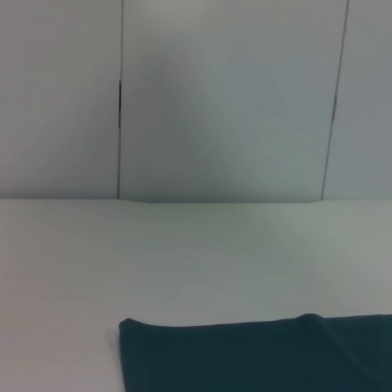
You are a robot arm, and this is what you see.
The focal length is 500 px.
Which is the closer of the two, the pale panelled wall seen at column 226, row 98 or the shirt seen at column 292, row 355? The shirt.
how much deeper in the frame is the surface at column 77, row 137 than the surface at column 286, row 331 36.9 cm.
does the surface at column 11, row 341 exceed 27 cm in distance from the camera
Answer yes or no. Yes.
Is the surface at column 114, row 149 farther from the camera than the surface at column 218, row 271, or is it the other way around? The surface at column 114, row 149.
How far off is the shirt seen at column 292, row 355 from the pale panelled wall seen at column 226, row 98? 55.2 cm.
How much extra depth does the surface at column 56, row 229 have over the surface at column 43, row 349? 29.3 cm.
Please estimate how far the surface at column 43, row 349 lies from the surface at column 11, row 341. 3.1 cm.
